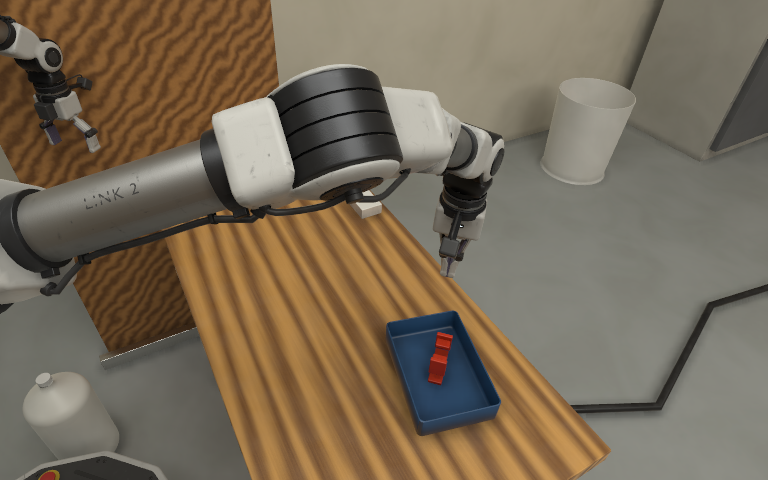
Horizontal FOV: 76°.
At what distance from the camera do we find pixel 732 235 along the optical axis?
7.933 ft

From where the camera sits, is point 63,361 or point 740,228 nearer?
point 63,361

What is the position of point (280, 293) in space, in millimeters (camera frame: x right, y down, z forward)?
(-227, 118, 1088)

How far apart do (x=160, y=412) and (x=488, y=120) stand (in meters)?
2.207

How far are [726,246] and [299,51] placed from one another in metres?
2.157

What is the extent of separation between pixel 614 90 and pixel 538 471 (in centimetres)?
240.9

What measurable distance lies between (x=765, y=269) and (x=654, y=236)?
1.544 ft

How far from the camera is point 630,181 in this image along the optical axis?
275.2 cm

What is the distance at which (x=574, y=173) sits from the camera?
8.774 ft

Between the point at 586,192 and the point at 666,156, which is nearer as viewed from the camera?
the point at 586,192

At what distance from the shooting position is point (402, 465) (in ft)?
2.656

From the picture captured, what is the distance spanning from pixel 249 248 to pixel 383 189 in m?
1.466

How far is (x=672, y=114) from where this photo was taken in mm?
3004

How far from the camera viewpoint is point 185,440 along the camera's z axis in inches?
60.06

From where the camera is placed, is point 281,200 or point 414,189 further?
point 414,189

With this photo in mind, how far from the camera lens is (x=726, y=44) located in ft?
8.651

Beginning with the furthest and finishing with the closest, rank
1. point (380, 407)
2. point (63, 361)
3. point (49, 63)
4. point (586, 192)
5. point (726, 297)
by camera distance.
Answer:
point (586, 192) → point (726, 297) → point (63, 361) → point (49, 63) → point (380, 407)

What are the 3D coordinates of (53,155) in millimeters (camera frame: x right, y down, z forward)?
(-835, -213, 1250)

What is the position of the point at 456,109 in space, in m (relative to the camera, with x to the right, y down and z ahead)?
(0.392, -0.705, 2.674)

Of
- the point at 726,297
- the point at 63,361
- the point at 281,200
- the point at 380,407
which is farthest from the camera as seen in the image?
the point at 726,297

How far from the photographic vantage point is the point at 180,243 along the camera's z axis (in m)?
1.199

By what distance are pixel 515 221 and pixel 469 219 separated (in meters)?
1.800

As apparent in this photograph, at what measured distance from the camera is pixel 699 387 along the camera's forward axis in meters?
1.747
